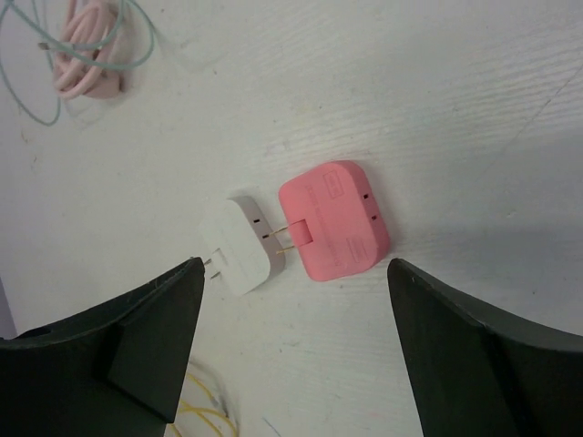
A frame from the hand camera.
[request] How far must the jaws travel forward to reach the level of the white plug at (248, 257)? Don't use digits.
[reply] sixty millimetres
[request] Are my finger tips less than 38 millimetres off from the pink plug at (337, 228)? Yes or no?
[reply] no
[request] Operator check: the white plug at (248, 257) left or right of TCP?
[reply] left
